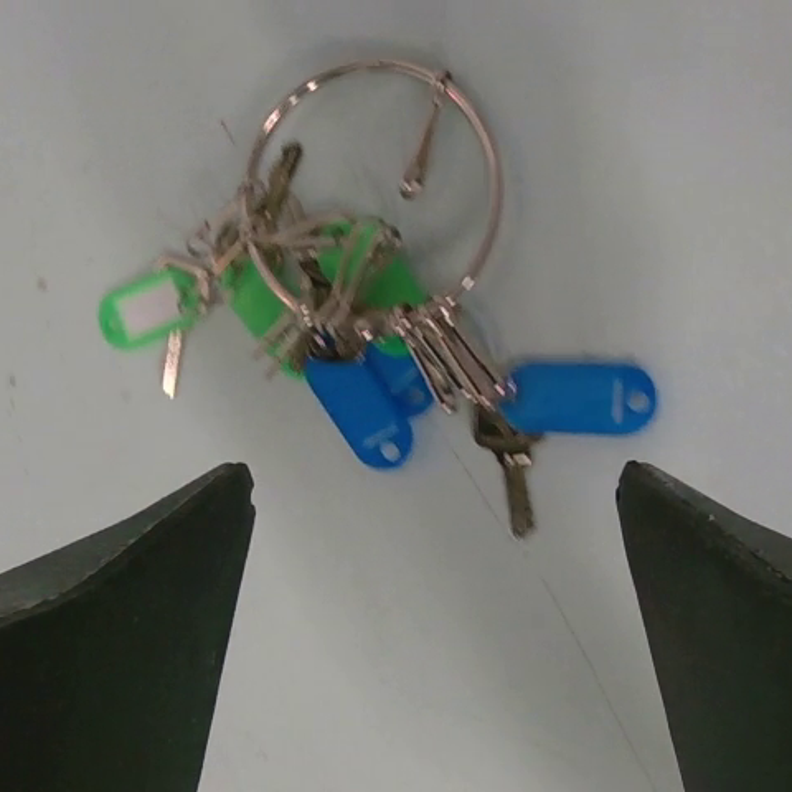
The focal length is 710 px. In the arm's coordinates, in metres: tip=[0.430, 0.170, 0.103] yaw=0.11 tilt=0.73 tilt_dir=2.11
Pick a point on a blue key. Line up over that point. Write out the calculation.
Blue key: at (579, 396)
Spot straight below the gripper: (528, 394)
Offset right in the image ≈ 0.016 m
Offset up in the image ≈ 0.000 m
Image right, in the arm's axes = (cos(yaw), sin(yaw)) = (cos(0.11), sin(0.11)) = (0.994, 0.110)
Image up, in the arm's axes = (-sin(yaw), cos(yaw)) = (-0.110, 0.994)
Move = offset right · image right + offset up · image up = 0.016 · (0.994, 0.110) + 0.000 · (-0.110, 0.994) = (0.016, 0.002) m
Goal = tip + move = (0.430, 0.170) + (0.016, 0.002) = (0.446, 0.172) m
Distance to move = √(0.016² + 0.002²) = 0.016 m
Already lined up (within 0.02 m)? 0.016 < 0.02, so yes
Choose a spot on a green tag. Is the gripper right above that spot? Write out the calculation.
Green tag: at (147, 309)
Spot straight below the gripper: (528, 394)
Offset right in the image ≈ -0.148 m
Offset up in the image ≈ 0.021 m
Image right, in the arm's axes = (cos(yaw), sin(yaw)) = (cos(0.11), sin(0.11)) = (0.994, 0.110)
Image up, in the arm's axes = (-sin(yaw), cos(yaw)) = (-0.110, 0.994)
Move = offset right · image right + offset up · image up = -0.148 · (0.994, 0.110) + 0.021 · (-0.110, 0.994) = (-0.149, 0.005) m
Goal = tip + move = (0.430, 0.170) + (-0.149, 0.005) = (0.281, 0.175) m
Distance to move = √((-0.149)² + 0.005²) = 0.149 m
Lined up (within 0.02 m)? 0.149 ≥ 0.02, so no
